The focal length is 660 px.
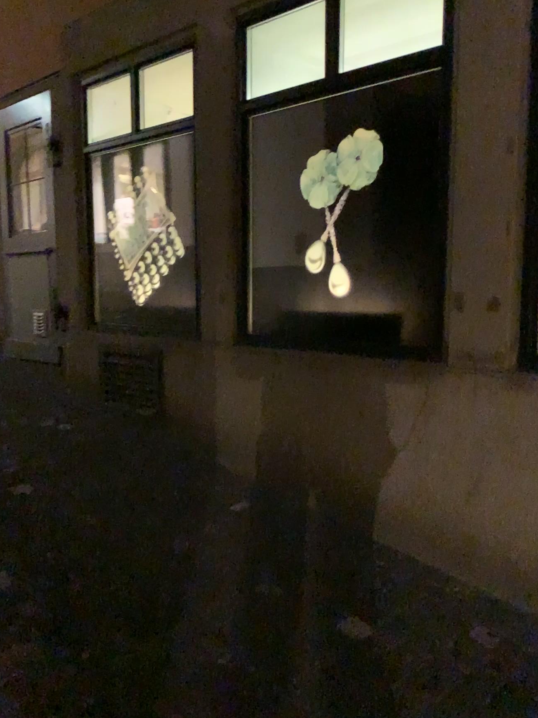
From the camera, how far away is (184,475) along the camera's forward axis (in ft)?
11.1

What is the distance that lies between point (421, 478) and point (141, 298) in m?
2.17

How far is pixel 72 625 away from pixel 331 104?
7.91 ft

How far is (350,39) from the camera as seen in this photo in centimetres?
280

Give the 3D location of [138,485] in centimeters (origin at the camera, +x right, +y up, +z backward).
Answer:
(-63, -61, -322)

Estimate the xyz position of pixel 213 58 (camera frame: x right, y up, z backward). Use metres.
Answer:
(-0.29, 1.55, -3.37)

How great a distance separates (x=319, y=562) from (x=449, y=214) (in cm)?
144

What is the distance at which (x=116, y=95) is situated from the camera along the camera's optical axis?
4.03 meters

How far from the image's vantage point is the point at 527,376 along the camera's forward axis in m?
2.32

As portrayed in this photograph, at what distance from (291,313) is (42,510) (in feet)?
4.70

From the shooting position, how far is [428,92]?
8.54 feet

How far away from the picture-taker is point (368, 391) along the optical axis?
2790mm

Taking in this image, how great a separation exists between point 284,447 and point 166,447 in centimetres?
88

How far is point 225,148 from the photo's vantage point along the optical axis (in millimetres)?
3342

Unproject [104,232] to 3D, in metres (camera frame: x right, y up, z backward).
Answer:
(-1.09, 0.83, -4.36)

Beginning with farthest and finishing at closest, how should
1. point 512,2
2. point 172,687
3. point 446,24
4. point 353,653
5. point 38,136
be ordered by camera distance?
point 38,136 > point 446,24 > point 512,2 > point 353,653 > point 172,687

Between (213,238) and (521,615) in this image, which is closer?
(521,615)

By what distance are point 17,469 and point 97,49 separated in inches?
103

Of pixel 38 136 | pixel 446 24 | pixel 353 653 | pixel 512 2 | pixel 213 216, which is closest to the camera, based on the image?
pixel 353 653

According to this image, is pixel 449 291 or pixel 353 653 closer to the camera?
pixel 353 653

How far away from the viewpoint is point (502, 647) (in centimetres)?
218

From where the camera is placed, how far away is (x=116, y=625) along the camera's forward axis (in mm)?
2137

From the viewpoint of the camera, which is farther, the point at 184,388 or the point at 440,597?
the point at 184,388
